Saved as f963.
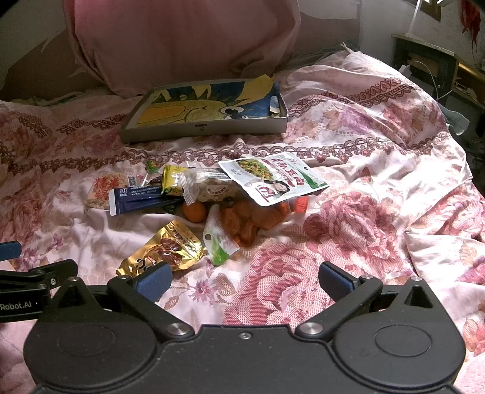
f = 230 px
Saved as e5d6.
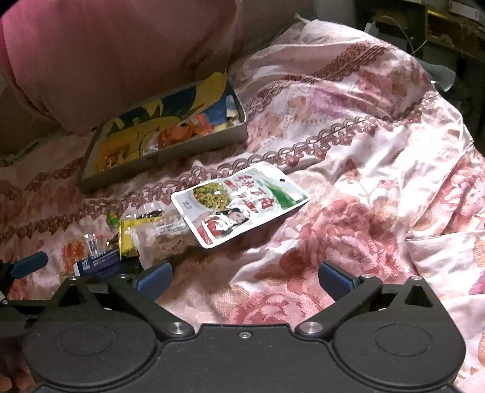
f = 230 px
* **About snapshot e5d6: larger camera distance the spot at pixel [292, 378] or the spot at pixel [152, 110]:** the spot at pixel [152, 110]
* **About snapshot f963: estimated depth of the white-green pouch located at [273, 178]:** 304 millimetres
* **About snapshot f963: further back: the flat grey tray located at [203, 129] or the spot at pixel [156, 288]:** the flat grey tray located at [203, 129]
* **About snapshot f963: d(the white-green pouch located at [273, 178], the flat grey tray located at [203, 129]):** 204 millimetres
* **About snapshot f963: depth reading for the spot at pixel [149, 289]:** 98 millimetres
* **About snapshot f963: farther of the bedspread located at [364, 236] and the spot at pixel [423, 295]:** the bedspread located at [364, 236]
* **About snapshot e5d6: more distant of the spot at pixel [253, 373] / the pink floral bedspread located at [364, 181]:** the pink floral bedspread located at [364, 181]
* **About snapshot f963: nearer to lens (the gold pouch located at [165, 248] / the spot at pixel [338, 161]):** the gold pouch located at [165, 248]
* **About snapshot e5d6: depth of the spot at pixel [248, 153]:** 356 millimetres
